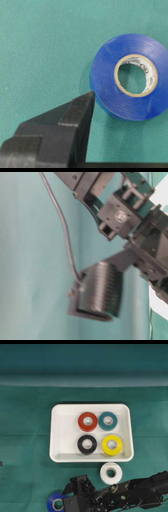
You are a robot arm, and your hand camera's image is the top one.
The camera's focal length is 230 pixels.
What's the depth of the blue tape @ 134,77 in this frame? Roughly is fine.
Its depth is about 20 centimeters.
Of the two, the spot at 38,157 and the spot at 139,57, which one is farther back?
It would be the spot at 139,57.
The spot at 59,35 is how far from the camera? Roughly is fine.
It's roughly 20 centimeters from the lens.
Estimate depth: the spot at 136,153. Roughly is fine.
19 centimeters, roughly.
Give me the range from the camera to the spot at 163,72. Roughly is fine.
The spot at 163,72 sits about 19 centimeters away.
